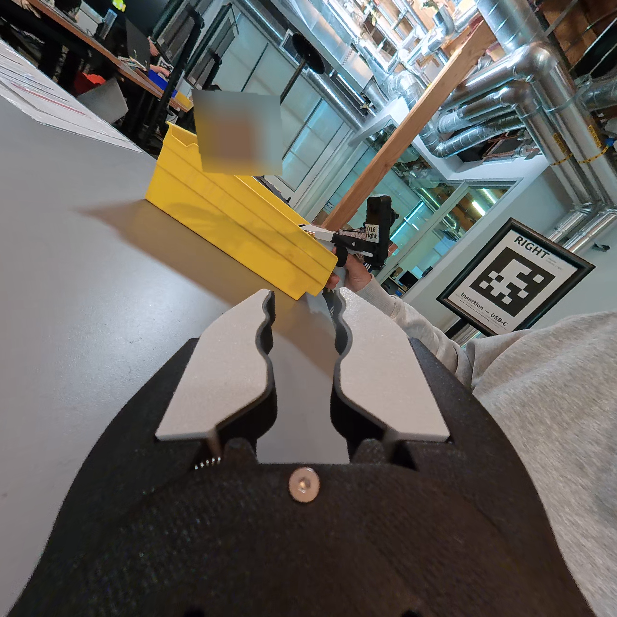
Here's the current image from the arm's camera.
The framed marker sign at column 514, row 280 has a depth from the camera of 769 millimeters.
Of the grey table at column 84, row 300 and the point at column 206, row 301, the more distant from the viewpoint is the point at column 206, row 301.
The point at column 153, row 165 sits 496 millimeters from the camera.
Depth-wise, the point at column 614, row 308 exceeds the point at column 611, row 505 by 1845 millimeters.
